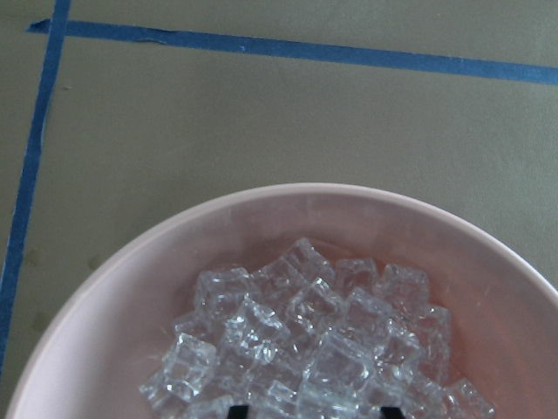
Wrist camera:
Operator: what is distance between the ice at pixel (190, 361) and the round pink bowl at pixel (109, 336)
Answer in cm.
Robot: Close to 3.9 cm.
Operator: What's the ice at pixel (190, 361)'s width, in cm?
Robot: roughly 2.2 cm
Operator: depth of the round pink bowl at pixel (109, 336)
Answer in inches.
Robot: 6.2 in from the camera.
